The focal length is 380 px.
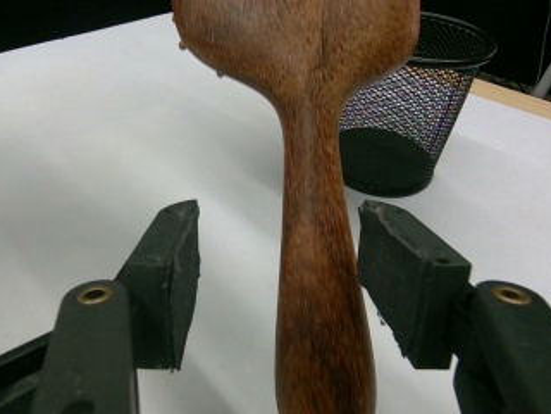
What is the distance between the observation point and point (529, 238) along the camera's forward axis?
250mm

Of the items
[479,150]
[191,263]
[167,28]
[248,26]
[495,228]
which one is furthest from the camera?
[167,28]

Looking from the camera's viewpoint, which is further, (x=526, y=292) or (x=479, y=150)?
(x=479, y=150)

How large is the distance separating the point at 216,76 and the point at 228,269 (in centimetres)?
25.3

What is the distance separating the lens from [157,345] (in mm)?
72

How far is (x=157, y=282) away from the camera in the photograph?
0.226 ft

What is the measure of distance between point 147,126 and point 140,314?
0.903 feet

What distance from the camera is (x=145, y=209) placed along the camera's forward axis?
0.24m

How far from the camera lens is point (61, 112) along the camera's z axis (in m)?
0.32

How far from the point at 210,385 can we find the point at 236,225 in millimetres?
100

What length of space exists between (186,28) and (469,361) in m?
0.12

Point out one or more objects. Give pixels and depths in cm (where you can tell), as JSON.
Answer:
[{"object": "handle", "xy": [321, 259], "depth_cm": 11.2}, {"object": "mesh cup", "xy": [410, 104]}]

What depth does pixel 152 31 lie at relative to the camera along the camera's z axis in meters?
0.48

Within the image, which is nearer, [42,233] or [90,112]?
[42,233]

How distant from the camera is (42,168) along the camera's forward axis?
0.27 meters

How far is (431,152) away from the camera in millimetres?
254

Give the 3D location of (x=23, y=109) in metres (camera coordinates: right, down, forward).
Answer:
(-0.231, -0.089, 0.325)

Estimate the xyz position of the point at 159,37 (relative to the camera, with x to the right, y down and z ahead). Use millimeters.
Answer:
(-149, -217, 467)
